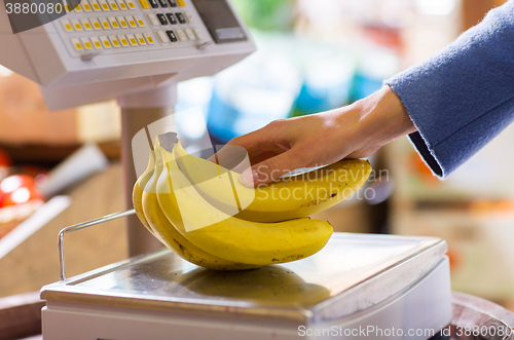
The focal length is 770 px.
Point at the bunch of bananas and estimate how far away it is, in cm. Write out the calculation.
Position in the image: (235, 223)
Edges: (133, 200), (353, 192)
Size in the image = √((353 − 133)² + (200 − 192)²) = 220 px
Physical size ≈ 21.0 cm
Distance = focal length × physical size / size in the image = 770 × 21.0 / 220 = 73.5 cm
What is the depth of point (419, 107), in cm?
78.3
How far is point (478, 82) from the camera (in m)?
0.784
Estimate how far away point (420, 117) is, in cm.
78.4
